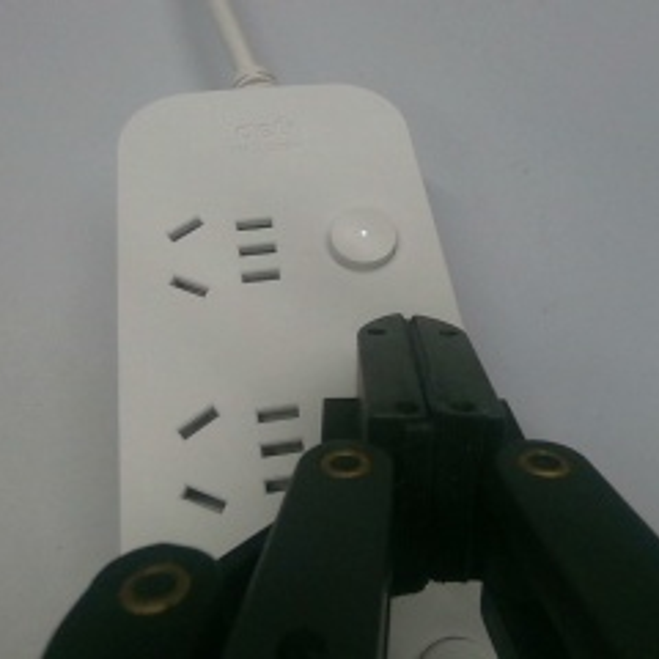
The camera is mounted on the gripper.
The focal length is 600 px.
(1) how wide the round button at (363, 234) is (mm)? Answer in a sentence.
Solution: I'd put it at 14 mm.
